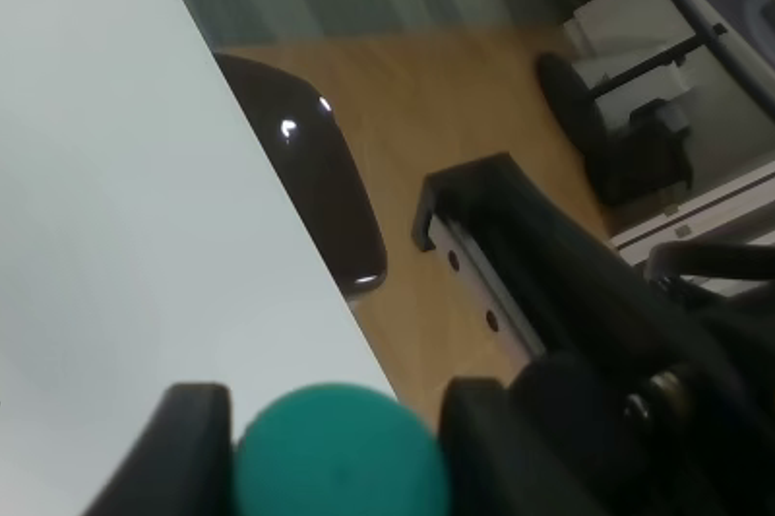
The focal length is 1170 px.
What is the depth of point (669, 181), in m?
3.986
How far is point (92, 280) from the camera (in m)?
0.524
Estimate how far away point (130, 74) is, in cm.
61.7
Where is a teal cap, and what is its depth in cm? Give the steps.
Pixel: (340, 503)
Endpoints: (237, 511), (448, 511)
Apparent size = 448 - 237 = 211 px
Real size ≈ 1.9 cm
Depth = focal length · real size / apparent size = 1170 · 1.9 / 211 = 10.5 cm
